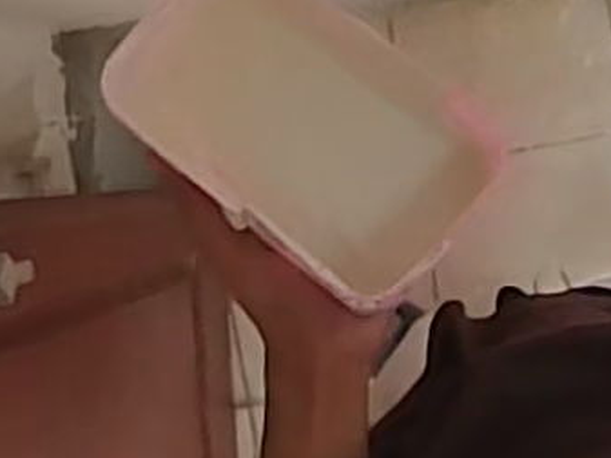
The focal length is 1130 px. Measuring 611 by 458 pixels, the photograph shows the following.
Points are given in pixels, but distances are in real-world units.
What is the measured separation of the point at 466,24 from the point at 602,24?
0.612ft

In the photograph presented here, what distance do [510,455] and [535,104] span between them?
115.1 centimetres

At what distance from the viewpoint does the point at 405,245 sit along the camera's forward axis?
22.79 inches

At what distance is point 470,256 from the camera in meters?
1.64

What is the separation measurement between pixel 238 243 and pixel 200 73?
0.307 ft

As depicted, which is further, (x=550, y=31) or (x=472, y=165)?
(x=550, y=31)

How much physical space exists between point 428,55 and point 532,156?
8.11 inches

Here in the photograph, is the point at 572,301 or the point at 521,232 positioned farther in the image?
the point at 521,232

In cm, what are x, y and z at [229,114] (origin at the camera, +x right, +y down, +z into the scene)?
(-4.0, -6.0, 58.8)

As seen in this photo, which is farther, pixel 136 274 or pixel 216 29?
pixel 136 274

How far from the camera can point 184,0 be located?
57.4cm

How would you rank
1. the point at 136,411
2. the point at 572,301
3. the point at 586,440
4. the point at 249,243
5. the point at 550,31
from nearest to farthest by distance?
the point at 586,440, the point at 249,243, the point at 572,301, the point at 136,411, the point at 550,31

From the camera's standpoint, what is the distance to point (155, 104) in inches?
22.80

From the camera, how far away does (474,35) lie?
1585mm

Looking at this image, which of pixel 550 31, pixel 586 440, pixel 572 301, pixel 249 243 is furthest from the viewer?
pixel 550 31

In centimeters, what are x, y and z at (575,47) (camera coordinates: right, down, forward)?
(37.2, -25.0, 154.5)

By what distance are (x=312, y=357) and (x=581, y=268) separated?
42.89 inches

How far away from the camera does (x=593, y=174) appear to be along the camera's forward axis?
5.142 feet

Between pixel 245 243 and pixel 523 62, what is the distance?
3.592 ft

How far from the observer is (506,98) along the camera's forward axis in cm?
159.1

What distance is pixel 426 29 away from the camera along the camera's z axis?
1.59m

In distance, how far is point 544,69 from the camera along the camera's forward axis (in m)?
1.56

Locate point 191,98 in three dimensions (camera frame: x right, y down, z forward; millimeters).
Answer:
(-59, -68, 585)
